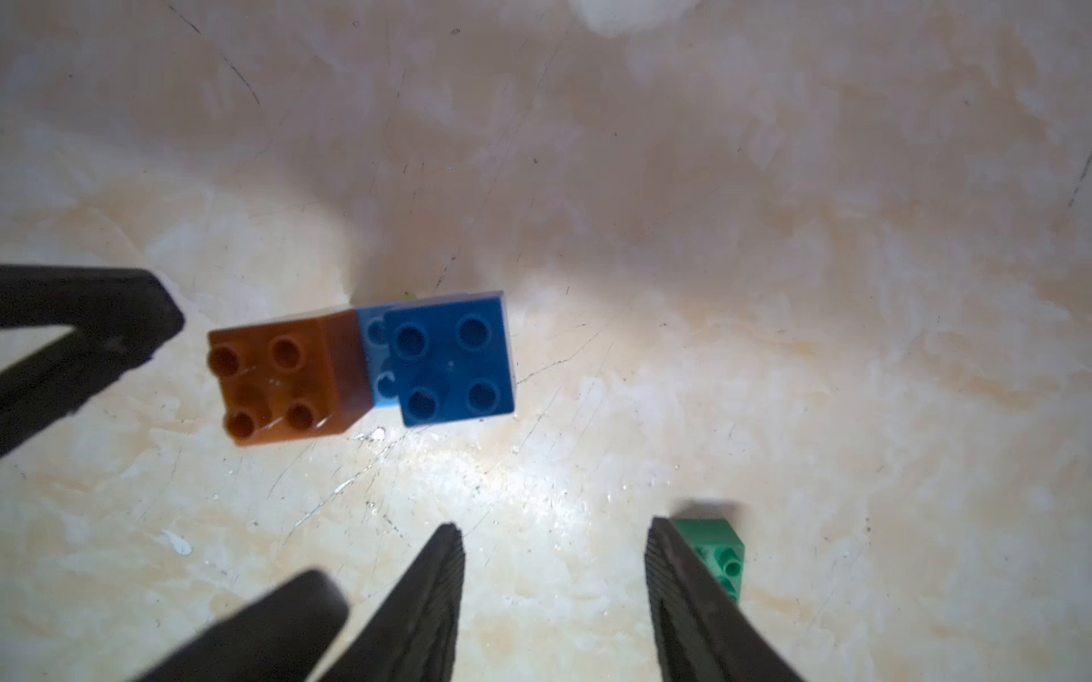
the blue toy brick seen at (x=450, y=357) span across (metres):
0.031
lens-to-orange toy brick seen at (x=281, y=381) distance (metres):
0.103
